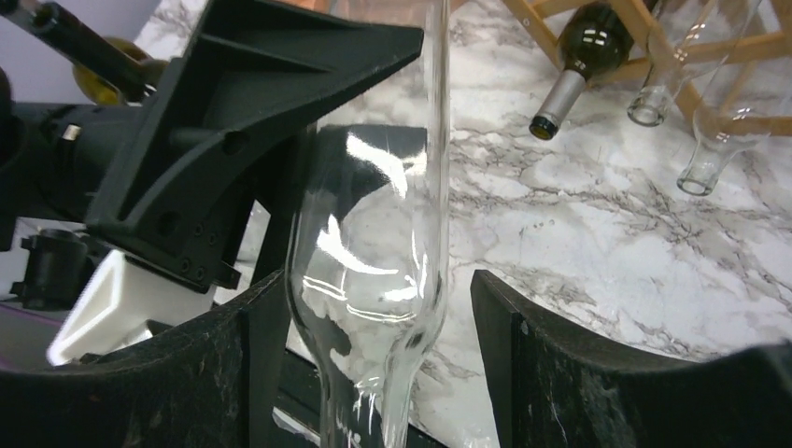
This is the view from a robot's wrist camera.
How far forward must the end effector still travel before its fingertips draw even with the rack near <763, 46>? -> 241mm
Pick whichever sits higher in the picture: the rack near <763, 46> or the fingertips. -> the rack near <763, 46>
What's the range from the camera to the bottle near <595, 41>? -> 404mm
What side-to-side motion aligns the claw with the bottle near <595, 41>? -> right 204mm
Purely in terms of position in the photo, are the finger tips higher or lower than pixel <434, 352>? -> higher
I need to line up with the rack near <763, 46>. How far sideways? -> right 303mm
